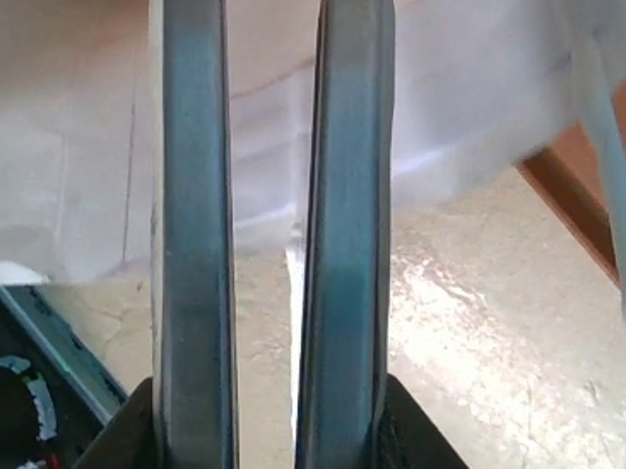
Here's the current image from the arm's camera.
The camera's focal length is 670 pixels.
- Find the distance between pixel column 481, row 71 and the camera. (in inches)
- around 9.0in
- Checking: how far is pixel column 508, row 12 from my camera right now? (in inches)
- around 8.7in
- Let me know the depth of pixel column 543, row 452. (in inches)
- around 10.0in
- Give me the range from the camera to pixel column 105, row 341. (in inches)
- around 14.9in
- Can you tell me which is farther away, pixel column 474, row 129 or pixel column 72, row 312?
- pixel column 72, row 312
